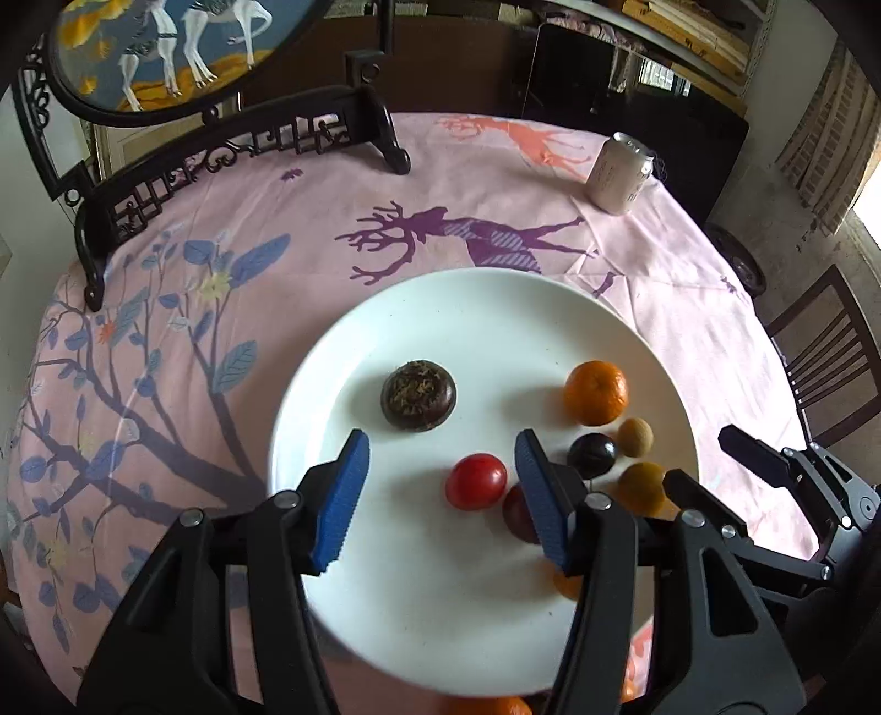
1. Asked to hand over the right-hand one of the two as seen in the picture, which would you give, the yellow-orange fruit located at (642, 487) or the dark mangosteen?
The yellow-orange fruit.
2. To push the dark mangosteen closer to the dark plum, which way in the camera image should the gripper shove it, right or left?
Right.
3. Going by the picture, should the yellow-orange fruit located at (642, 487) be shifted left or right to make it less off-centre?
Left.
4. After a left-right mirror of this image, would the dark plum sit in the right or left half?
Left.
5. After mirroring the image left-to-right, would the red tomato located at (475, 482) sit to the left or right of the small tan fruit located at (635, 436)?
Right.
